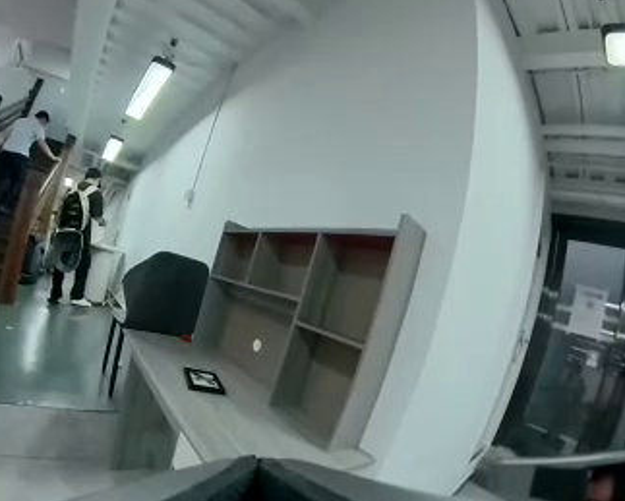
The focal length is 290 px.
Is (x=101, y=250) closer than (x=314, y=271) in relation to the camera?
No

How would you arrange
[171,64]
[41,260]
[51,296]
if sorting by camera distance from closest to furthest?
1. [171,64]
2. [51,296]
3. [41,260]

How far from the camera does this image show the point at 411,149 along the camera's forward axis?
92.5cm

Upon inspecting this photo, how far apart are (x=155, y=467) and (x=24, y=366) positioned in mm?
946

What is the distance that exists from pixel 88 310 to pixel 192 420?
314.1cm

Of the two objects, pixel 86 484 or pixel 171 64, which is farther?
pixel 171 64

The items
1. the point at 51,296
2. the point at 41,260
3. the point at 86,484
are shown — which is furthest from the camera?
the point at 41,260

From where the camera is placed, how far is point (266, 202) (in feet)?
4.593

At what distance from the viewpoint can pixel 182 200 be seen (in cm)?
229.8

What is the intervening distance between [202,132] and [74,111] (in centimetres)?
235.5

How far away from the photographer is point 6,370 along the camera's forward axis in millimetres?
908

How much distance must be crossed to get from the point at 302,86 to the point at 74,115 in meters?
3.673

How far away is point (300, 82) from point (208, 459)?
1.705 m

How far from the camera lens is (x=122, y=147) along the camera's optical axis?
13.450 ft

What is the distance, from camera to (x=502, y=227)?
103.9cm

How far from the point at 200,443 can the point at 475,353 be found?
3.187 ft

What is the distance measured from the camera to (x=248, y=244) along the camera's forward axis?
1.349 meters

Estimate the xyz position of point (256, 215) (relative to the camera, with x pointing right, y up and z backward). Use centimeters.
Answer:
(-26.7, 17.4, -142.2)

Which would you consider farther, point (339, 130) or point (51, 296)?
point (51, 296)

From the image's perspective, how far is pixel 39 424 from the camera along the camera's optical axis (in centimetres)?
76.5

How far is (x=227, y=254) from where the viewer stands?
4.354 ft

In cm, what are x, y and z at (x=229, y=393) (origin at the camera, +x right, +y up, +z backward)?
(-23.9, -42.4, -77.2)

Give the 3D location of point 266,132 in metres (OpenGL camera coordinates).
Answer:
(-0.240, 0.666, -1.624)
